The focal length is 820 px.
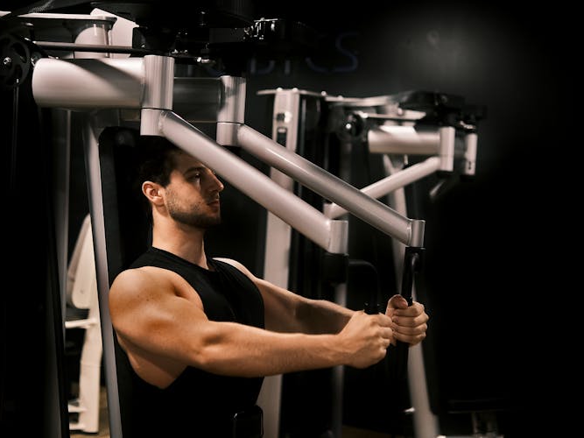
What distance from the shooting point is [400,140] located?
11.1 ft

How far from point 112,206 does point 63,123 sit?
0.24 m

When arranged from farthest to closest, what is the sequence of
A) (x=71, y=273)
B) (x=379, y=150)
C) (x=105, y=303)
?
(x=71, y=273)
(x=379, y=150)
(x=105, y=303)

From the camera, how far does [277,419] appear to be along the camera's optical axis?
122 inches

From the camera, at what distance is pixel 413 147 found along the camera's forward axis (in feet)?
11.1

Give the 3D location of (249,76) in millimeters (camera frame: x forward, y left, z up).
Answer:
(4656, 244, 809)

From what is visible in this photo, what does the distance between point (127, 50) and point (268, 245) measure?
1.50 m

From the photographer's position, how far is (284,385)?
316cm

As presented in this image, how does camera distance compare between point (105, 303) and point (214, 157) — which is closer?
point (214, 157)

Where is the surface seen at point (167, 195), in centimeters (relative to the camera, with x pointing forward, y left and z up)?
(188, 28, 5)

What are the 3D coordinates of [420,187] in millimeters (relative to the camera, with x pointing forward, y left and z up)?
(4336, -682, 165)

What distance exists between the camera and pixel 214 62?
1.85 m

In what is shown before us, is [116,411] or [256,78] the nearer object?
[116,411]

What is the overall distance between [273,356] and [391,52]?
3126 millimetres

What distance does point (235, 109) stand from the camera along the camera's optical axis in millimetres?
1753

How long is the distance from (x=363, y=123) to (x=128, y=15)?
62.9 inches

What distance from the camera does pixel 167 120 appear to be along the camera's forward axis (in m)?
1.64

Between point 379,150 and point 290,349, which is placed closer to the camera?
point 290,349

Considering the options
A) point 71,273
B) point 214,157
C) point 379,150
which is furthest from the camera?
point 71,273

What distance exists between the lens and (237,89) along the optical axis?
1748mm

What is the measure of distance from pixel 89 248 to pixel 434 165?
69.7 inches

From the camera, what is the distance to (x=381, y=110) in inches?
142

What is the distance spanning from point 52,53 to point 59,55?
0.06 feet
